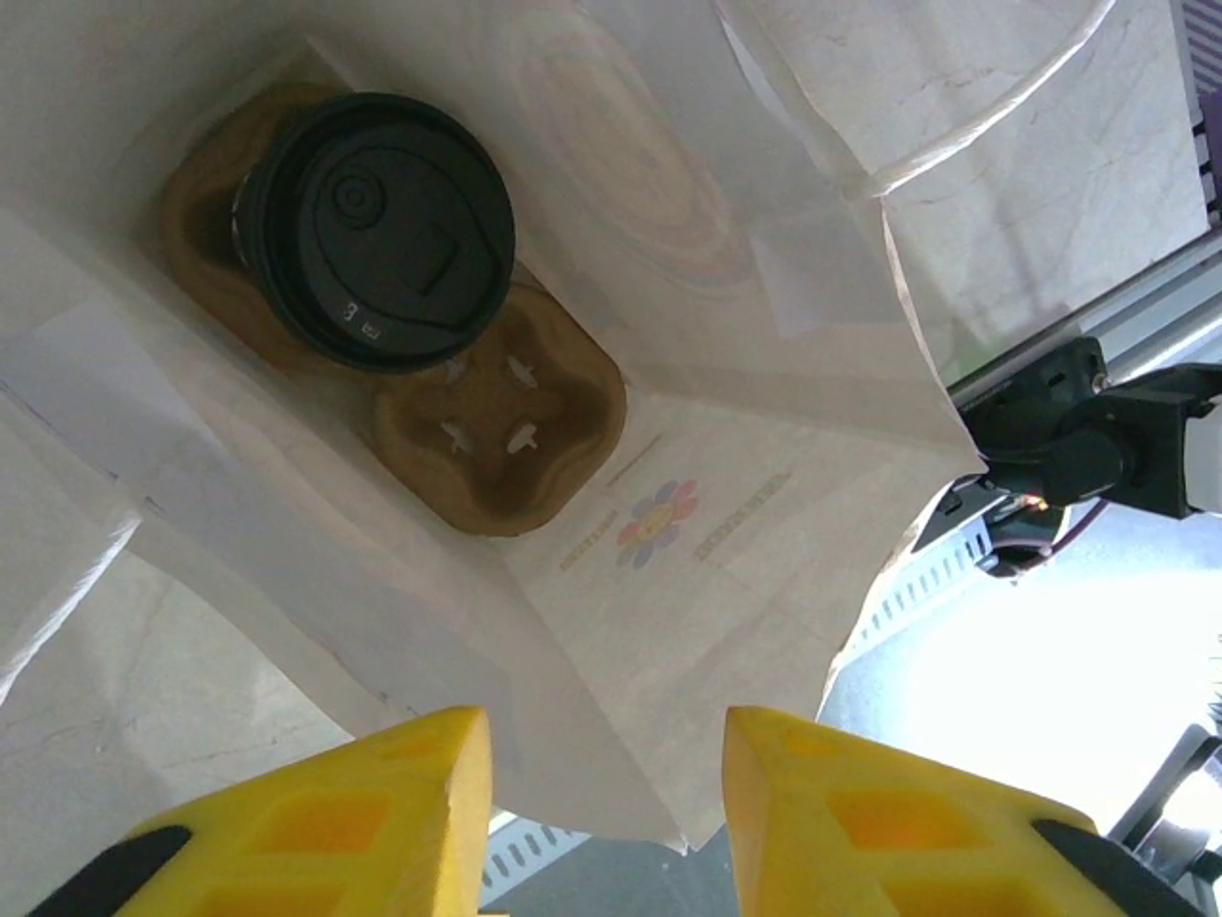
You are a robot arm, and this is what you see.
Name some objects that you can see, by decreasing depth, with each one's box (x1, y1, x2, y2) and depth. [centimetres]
- brown cardboard cup holder: [374, 285, 626, 537], 39.3 cm
- brown cardboard cup holder: [160, 84, 351, 374], 30.9 cm
- white paper bag: [0, 0, 976, 844], 24.8 cm
- coffee cup black lid: [235, 94, 516, 373], 23.1 cm

